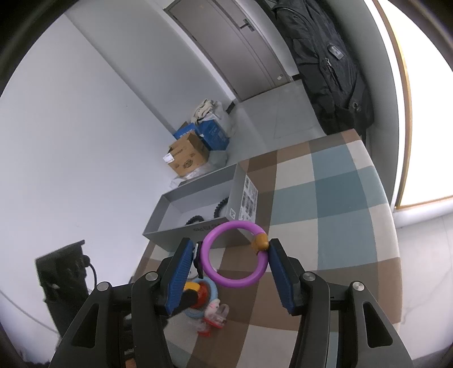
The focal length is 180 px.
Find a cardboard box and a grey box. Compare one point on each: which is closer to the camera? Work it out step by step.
Cardboard box: pixel (187, 153), depth: about 116.5 cm
Grey box: pixel (197, 197), depth: about 31.5 cm
Compare the depths: 31.5 < 116.5
Closer to the camera: grey box
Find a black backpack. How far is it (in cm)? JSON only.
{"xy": [335, 87], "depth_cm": 28.3}
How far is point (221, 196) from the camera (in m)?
0.299
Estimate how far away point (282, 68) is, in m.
1.771
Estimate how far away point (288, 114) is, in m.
1.315
